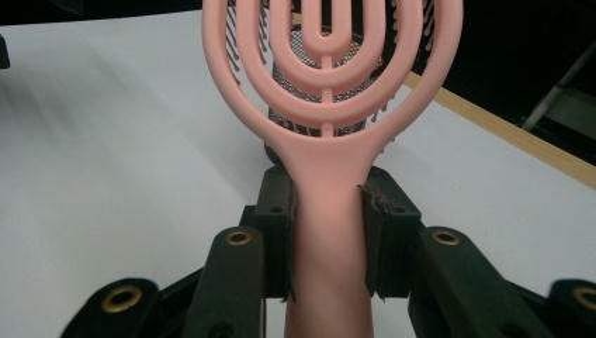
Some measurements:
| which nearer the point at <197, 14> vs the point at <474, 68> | the point at <197, 14> |
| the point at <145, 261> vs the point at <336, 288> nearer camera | the point at <336, 288> |
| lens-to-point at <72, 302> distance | 0.164 m |
